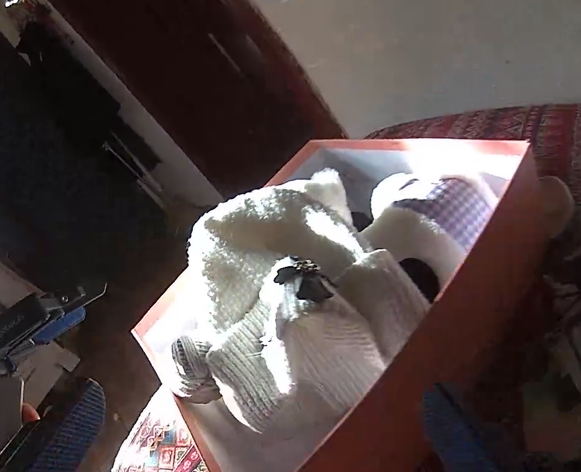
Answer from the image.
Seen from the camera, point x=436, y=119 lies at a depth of 0.62 m.
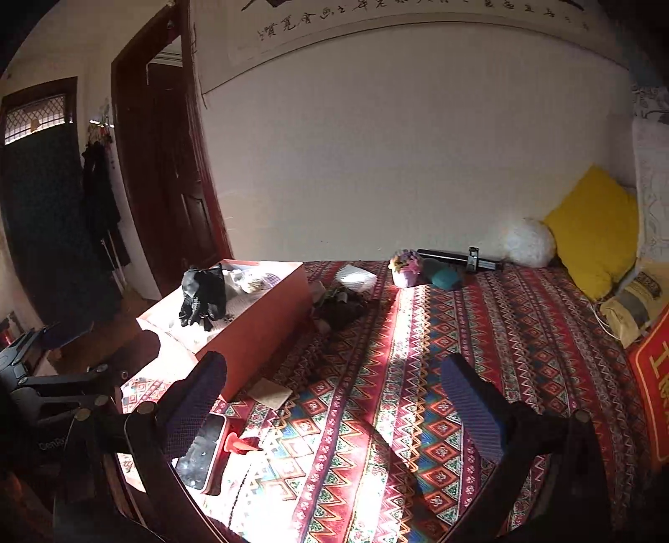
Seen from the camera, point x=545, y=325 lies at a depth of 0.46 m.
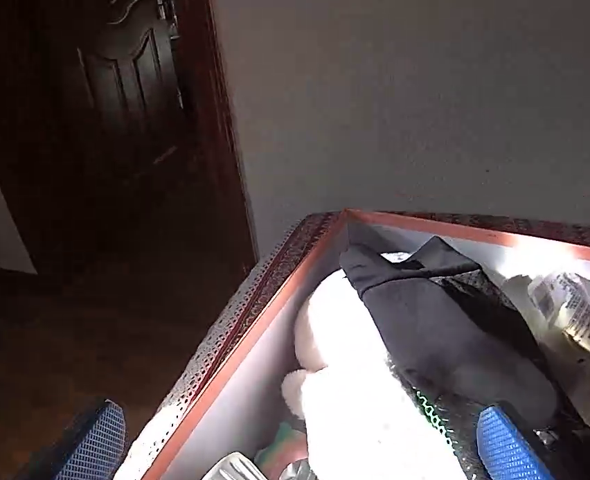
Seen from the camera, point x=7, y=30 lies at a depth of 1.00 m.
